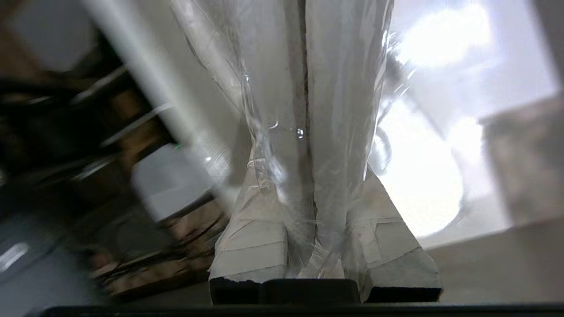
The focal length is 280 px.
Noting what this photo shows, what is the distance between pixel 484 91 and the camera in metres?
0.293

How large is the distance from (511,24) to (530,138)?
0.387ft

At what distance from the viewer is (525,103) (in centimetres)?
28.5

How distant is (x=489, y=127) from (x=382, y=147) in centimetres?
11.6

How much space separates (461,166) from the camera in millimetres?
317

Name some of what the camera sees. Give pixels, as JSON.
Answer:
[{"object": "wrapped slippers", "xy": [325, 88]}]

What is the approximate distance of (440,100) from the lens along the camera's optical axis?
30.3 centimetres

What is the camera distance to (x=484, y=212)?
32.8 centimetres

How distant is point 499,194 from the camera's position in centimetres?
32.0

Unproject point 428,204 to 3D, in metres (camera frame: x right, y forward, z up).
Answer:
(0.165, 0.323, -0.051)

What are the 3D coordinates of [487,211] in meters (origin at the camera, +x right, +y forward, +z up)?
(0.237, 0.327, -0.060)

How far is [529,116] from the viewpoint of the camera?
0.287 meters

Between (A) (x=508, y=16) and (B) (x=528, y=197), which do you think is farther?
(B) (x=528, y=197)

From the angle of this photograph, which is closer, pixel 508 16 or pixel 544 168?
pixel 508 16

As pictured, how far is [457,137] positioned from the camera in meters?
0.311

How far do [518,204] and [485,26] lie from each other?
201 mm

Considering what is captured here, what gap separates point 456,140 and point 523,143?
0.216 feet
